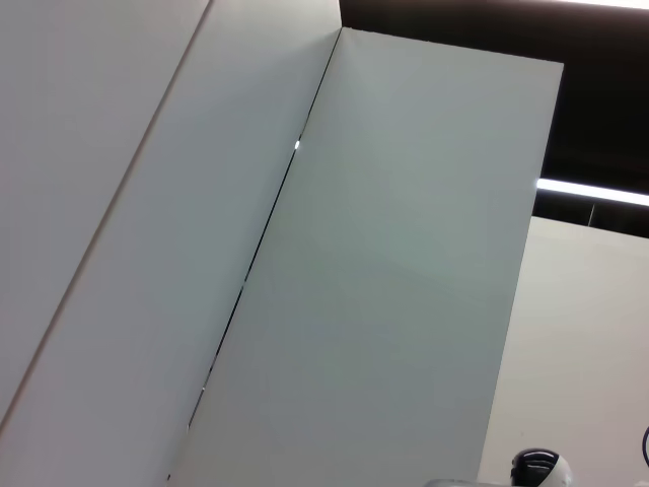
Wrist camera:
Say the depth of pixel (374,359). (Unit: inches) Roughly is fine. The camera is 34 in from pixel (374,359).
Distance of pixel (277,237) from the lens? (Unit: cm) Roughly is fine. Maybe 95 cm.
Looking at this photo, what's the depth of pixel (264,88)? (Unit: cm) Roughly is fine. It's roughly 83 cm from the lens.
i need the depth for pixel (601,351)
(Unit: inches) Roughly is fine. 116 in from the camera.
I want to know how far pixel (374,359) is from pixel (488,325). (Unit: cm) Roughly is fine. Close to 17 cm.
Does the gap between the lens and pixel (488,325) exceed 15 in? yes
